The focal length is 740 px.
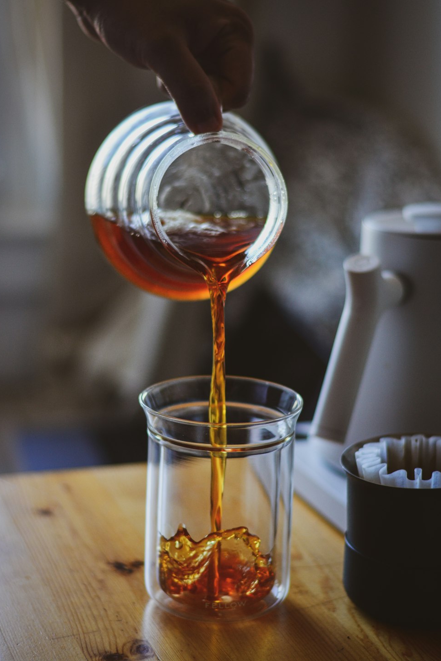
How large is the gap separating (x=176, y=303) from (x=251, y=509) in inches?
59.9

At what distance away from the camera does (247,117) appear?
7.94 ft

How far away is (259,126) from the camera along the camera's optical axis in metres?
2.30

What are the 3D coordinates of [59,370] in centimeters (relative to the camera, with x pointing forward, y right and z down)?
(280, -61, 15)

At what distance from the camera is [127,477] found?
834 millimetres

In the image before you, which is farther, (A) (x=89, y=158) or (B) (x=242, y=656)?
(A) (x=89, y=158)

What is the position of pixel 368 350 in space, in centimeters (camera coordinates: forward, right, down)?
(68, 14, 2)

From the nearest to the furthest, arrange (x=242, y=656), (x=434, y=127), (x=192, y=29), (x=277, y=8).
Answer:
(x=242, y=656), (x=192, y=29), (x=434, y=127), (x=277, y=8)

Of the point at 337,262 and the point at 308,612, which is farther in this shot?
the point at 337,262

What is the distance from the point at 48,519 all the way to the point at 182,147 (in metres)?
0.39

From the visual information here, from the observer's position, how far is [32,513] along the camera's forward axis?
2.44ft

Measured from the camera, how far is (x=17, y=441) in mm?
2260

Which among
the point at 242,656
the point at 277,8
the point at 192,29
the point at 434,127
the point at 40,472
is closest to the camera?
the point at 242,656

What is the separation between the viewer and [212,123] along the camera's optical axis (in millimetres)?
599

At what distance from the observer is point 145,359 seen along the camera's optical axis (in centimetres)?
223

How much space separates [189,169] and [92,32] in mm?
181

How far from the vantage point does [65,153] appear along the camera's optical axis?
2710mm

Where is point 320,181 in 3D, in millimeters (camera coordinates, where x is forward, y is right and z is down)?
(1827, 247, -370)

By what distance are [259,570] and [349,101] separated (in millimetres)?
1521

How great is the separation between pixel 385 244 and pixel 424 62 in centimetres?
108

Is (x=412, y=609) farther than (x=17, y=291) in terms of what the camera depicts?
No

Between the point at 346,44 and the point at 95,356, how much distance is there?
1.30 m

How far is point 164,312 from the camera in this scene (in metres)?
2.18
